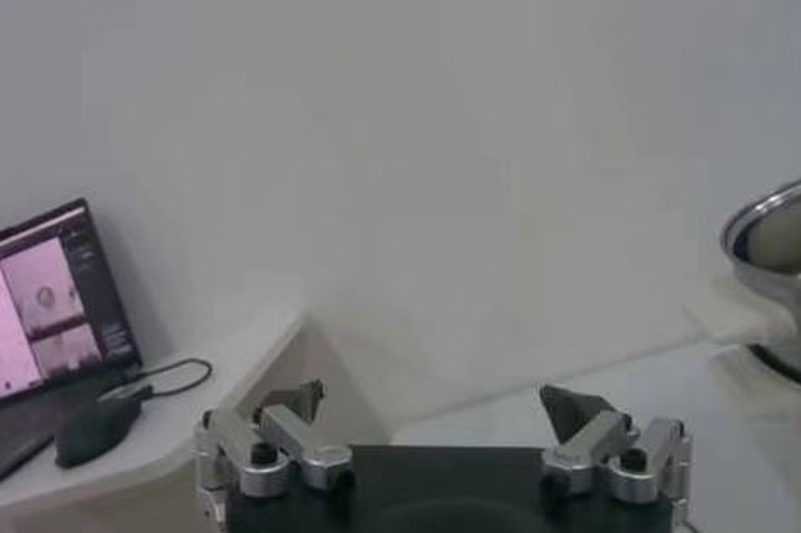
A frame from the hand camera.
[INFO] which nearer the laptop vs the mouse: mouse
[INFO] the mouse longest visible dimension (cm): 9.7
